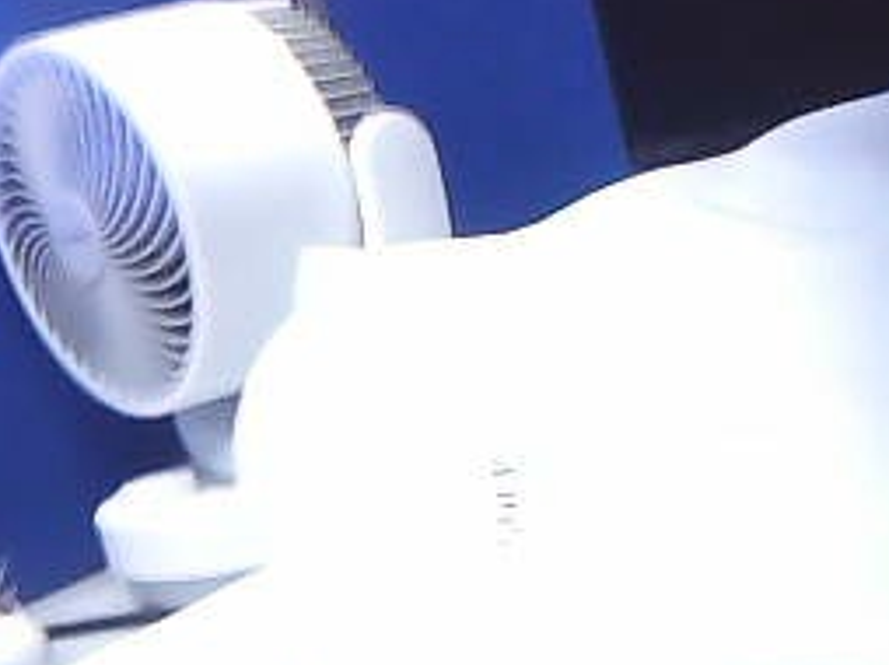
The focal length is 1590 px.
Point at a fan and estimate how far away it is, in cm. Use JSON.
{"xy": [169, 148], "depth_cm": 76.9}
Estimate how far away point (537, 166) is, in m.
1.02
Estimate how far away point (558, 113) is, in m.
0.99
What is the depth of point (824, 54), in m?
0.66
